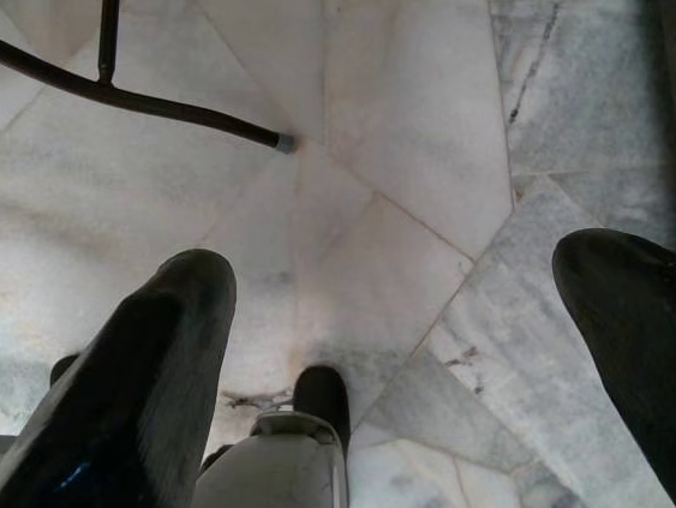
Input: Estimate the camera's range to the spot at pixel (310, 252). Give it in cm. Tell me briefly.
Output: 64.9 centimetres or so.
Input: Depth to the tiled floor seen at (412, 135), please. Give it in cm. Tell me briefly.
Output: I'd say 66.7 centimetres.
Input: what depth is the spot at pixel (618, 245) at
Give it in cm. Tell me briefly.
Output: Approximately 8.5 centimetres.
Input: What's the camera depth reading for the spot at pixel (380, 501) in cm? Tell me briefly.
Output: I'd estimate 62.2 centimetres.
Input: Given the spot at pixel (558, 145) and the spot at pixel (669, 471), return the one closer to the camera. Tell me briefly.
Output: The spot at pixel (669, 471) is closer.
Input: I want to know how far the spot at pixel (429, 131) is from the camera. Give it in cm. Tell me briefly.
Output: Roughly 66.8 centimetres from the viewpoint.
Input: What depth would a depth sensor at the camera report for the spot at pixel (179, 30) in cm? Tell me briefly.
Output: Somewhere near 68.2 centimetres.
